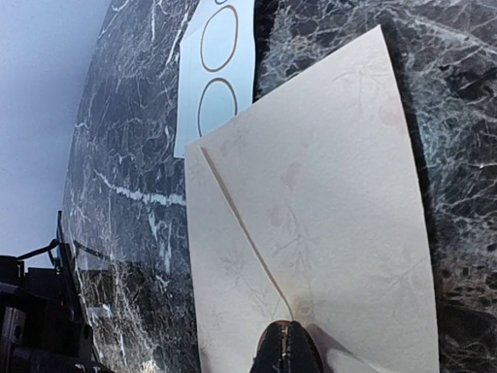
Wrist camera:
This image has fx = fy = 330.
Work out how much the end effector should move sideways and vertically to point at the small white card at (217, 44). Measure in inches. Reply in plain English.
The move is 1 inch left and 3 inches up.
Tell me how far into the scene the small white card at (217, 44) sits, measured from the camera. Measure in inches. Reply in plain English.
The small white card at (217, 44) sits about 6 inches away.
Depth of the envelope at (306, 211) from the viewer in inches? Reply in plain English.
About 4 inches from the camera.
Verify: TCP axis passes within 0.64 inches of the envelope at (306, 211).
no
